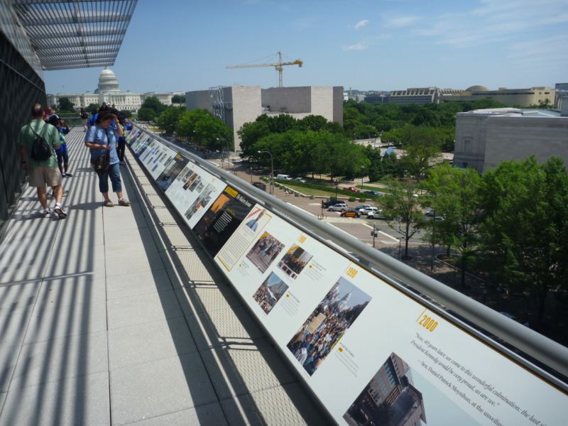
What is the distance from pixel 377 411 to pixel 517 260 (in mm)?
23890

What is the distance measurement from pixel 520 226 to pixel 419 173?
48.5 meters

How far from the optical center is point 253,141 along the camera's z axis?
78.8m

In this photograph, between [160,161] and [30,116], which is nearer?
[160,161]

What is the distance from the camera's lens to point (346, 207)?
1876 inches

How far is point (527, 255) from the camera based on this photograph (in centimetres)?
2247

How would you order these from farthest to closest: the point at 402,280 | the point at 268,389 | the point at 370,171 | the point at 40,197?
the point at 370,171
the point at 40,197
the point at 268,389
the point at 402,280

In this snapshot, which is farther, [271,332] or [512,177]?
[512,177]

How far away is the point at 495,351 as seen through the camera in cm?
150

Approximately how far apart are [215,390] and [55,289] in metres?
2.23

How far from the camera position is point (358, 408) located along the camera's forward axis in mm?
1881

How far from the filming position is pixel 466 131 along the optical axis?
6475cm

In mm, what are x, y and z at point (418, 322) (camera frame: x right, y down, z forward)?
(540, 440, 1787)

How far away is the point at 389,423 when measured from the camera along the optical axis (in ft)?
5.65

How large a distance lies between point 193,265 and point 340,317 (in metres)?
2.62

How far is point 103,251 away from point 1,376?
240 cm

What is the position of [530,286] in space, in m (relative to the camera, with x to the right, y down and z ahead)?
(12.25, 3.66, 22.19)

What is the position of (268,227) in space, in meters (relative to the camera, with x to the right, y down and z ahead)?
(-0.12, 0.11, 3.29)

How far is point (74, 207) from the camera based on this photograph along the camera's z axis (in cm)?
742

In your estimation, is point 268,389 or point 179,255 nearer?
point 268,389

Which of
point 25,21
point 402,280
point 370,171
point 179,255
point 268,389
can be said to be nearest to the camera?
point 402,280

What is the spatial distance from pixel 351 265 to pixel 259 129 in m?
77.3

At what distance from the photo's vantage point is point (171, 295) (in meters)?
3.88
